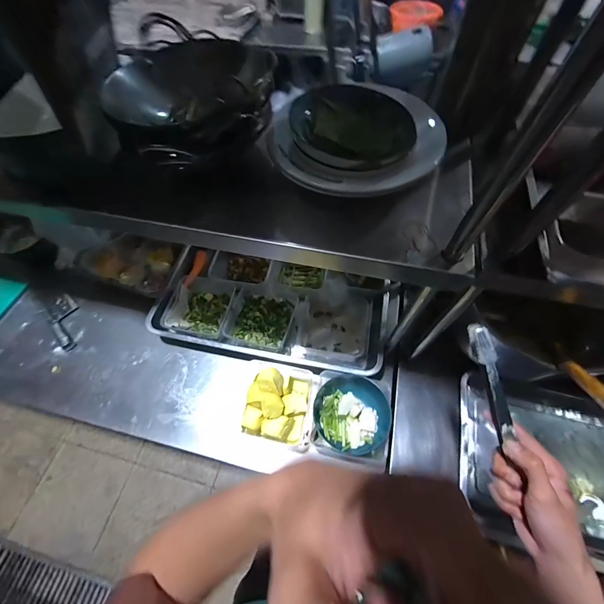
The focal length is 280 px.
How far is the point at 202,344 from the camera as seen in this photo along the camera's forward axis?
67.2 centimetres

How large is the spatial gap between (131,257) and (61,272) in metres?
0.217

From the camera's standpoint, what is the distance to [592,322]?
0.547 metres

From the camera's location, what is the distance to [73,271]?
0.868 metres

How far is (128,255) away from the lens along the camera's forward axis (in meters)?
0.871

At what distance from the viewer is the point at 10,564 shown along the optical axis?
1.188 meters

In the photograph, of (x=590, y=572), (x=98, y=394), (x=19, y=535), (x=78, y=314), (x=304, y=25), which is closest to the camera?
(x=590, y=572)

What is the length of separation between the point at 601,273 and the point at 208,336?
0.715 m

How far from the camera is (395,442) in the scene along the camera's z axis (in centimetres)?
62.0

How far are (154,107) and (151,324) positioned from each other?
0.501m

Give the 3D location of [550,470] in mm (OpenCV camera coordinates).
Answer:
(277, 187, 312)

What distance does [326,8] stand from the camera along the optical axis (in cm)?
155.0

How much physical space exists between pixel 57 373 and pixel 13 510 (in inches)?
44.54

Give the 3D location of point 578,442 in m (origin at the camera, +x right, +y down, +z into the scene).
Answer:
(0.610, 0.311, 0.619)

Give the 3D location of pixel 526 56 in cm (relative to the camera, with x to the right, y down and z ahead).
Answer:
(29.4, -32.1, 36.7)

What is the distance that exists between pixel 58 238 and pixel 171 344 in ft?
1.670

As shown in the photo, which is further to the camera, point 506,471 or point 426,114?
point 426,114

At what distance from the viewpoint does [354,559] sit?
10.6cm

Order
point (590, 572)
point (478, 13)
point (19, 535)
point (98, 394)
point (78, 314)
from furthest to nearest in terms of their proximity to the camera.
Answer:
point (19, 535), point (78, 314), point (98, 394), point (478, 13), point (590, 572)

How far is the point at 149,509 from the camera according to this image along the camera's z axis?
1.232 m

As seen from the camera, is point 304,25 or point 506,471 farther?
point 304,25

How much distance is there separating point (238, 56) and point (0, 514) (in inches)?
78.92

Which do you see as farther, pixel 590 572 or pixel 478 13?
pixel 478 13
